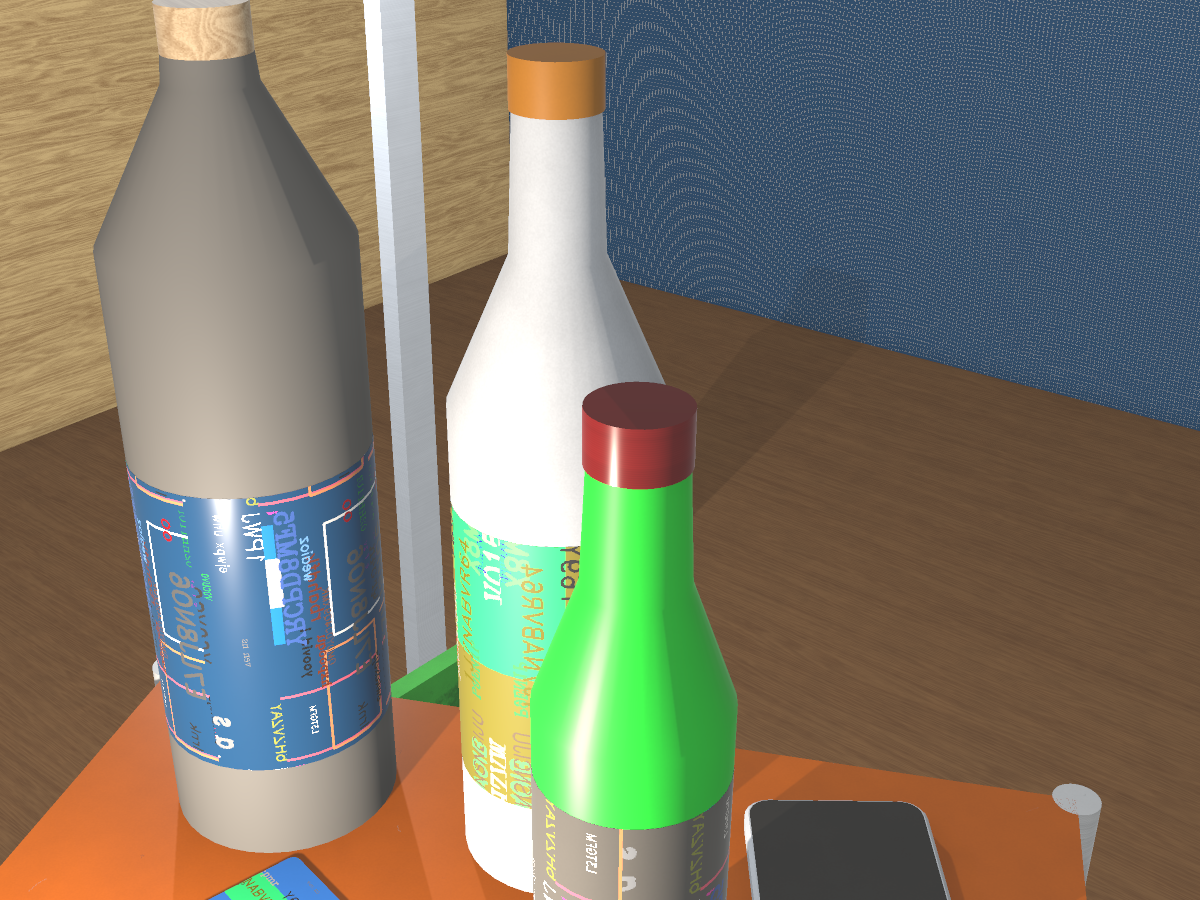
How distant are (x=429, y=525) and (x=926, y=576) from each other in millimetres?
1244

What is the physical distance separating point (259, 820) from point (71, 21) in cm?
325.5

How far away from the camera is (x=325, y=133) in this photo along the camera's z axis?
4.115 metres

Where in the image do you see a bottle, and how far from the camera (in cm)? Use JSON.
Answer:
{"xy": [634, 677], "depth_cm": 38.7}

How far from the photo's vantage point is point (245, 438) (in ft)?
1.569

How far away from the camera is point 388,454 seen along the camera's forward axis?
11.650ft

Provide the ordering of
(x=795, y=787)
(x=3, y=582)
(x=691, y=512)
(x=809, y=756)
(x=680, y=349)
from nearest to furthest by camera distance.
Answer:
(x=691, y=512), (x=795, y=787), (x=809, y=756), (x=3, y=582), (x=680, y=349)

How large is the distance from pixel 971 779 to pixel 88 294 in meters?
2.443

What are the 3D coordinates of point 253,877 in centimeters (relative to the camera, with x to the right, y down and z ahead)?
(-13.1, 16.1, 54.3)

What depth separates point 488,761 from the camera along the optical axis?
1.709ft

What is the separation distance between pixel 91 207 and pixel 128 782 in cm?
324.3

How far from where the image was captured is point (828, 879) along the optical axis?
53.4 cm

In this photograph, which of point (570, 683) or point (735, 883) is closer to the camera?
point (570, 683)

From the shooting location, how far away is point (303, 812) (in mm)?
551

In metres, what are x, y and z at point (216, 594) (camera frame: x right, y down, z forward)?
(-0.134, 0.051, 0.505)

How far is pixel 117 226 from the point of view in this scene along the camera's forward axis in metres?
0.465

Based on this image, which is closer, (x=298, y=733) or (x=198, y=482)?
(x=198, y=482)

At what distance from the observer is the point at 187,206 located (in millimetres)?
454
